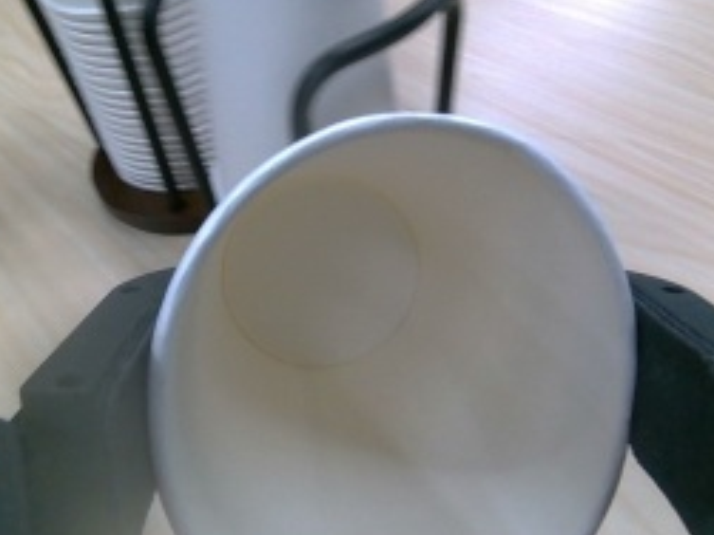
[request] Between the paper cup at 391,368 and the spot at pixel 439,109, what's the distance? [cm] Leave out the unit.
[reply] 11
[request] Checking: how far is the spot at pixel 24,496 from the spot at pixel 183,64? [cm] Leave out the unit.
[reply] 23
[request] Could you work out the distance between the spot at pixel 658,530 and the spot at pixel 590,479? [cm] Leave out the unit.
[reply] 14
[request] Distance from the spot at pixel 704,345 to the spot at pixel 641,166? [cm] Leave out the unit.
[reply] 26
